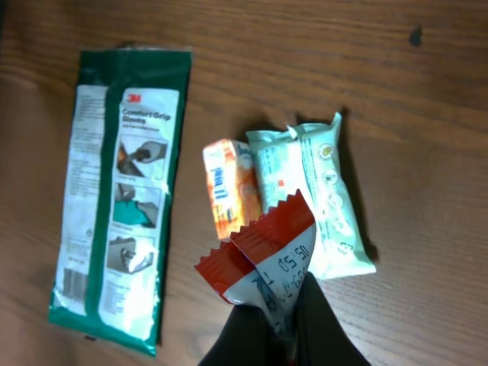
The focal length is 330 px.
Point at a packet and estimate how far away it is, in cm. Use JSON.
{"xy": [131, 85], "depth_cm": 32.7}
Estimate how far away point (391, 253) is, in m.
0.262
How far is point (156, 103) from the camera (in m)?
0.317
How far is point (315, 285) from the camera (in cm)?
8.3
